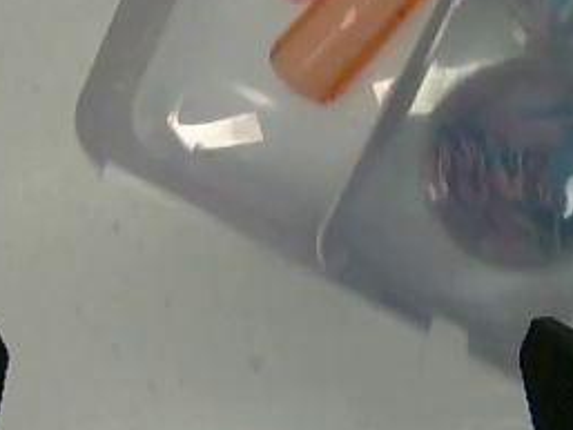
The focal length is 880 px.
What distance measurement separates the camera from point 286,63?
0.309 m

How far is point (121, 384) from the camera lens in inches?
13.83

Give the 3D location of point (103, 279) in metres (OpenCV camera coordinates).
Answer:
(-0.073, 0.026, 0.348)

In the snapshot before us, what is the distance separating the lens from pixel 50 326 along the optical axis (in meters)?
0.357

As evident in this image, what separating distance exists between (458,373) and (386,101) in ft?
0.329

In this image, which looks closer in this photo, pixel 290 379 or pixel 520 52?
pixel 520 52

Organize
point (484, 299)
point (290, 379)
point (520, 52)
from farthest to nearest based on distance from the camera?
point (290, 379)
point (484, 299)
point (520, 52)

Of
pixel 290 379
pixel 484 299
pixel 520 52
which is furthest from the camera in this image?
pixel 290 379

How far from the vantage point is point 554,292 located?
0.979ft

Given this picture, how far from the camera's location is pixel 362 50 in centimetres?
30.3

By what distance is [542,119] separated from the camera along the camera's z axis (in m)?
0.253

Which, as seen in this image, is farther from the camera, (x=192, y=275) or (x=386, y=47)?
(x=192, y=275)

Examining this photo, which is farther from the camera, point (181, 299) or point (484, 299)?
point (181, 299)

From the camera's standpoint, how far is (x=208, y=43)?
324mm

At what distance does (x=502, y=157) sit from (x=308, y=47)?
85 millimetres

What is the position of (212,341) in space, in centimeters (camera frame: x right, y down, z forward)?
(-2.9, 4.9, 33.9)

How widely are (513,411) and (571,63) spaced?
5.06 inches

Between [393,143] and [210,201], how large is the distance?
0.240ft

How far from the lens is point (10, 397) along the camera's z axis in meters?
0.366

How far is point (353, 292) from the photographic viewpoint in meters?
0.322

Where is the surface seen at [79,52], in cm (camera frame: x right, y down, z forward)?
(-8.1, -6.4, 34.1)

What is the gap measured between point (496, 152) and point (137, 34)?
5.85 inches

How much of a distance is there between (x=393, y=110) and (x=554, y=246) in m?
0.079
